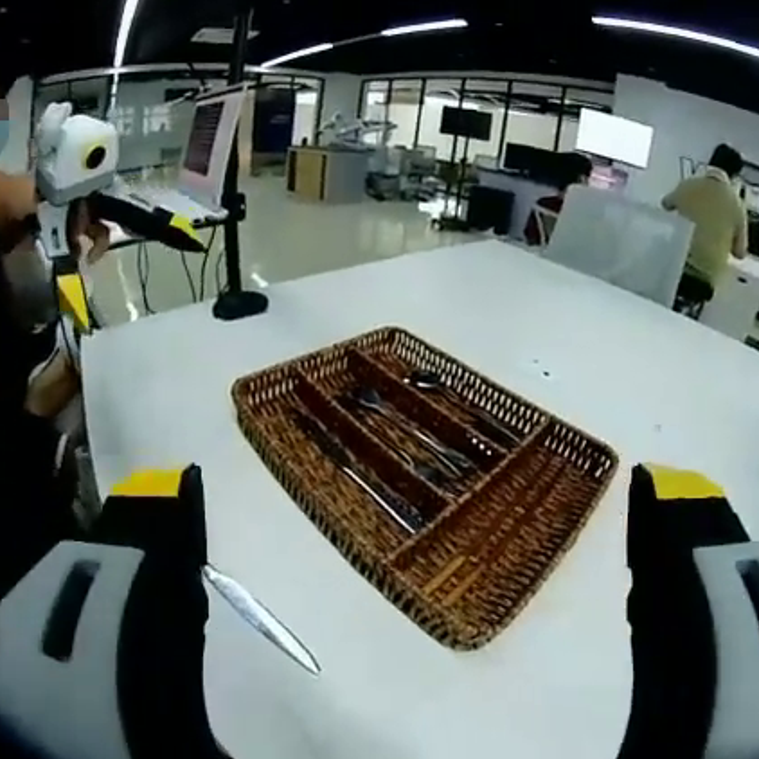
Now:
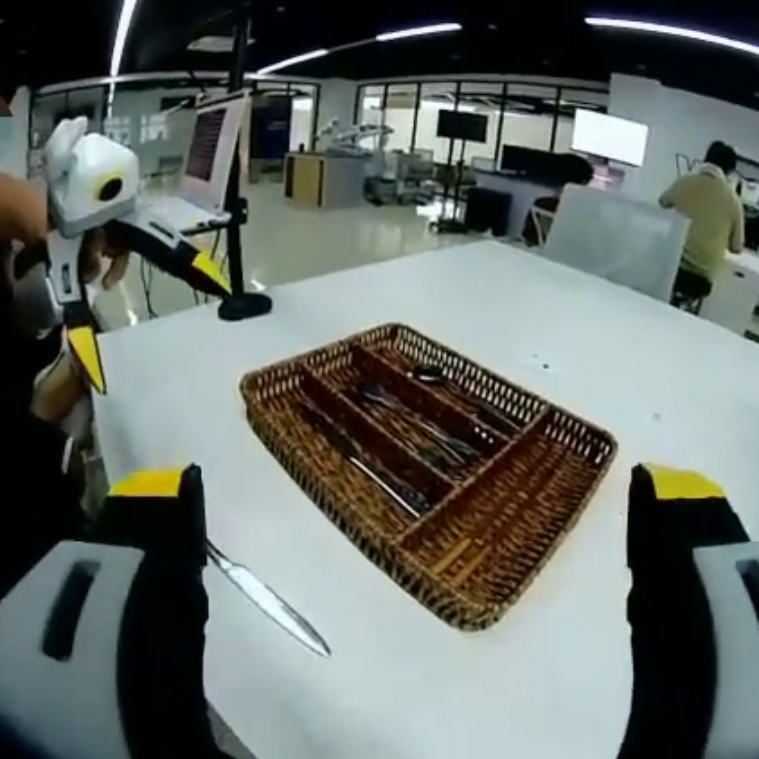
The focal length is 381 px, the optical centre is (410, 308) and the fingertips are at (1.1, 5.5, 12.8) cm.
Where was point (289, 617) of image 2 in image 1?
[279, 631]
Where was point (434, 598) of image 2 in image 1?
[426, 617]
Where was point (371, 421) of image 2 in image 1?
[365, 431]
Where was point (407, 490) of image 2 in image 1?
[401, 503]
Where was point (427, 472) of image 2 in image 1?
[421, 485]
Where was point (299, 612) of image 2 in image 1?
[289, 627]
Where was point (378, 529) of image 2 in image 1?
[370, 547]
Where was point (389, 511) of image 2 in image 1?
[382, 526]
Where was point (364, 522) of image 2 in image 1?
[355, 538]
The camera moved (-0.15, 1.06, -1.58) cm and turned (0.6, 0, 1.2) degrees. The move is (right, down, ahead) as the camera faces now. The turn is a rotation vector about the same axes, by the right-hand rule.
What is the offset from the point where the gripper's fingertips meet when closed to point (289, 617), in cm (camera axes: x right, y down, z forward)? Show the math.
Match in image 1: (279, 631)
Lens distortion: too large to triangulate
Depth: about 20.5 cm
Right of the camera: about -9.2 cm
Down from the camera: about 23.5 cm
Offset = (right, down, depth) - fingertips = (-9.2, 23.5, 20.5) - (1.1, 5.5, 12.8) = (-10.3, 18.0, 7.7) cm
Would the fingertips close on that exact spot? no
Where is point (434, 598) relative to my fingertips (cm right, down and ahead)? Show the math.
Match in image 1: (426, 617)
Lens distortion: too large to triangulate
Depth: about 21.9 cm
Right of the camera: about 1.7 cm
Down from the camera: about 21.3 cm
Offset = (right, down, depth) - fingertips = (1.7, 21.3, 21.9) - (1.1, 5.5, 12.8) = (0.6, 15.8, 9.1) cm
Would the fingertips close on that exact spot? no
